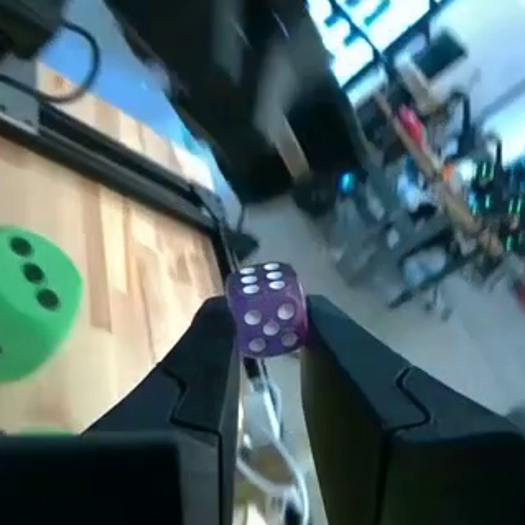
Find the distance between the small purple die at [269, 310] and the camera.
approximately 10 cm
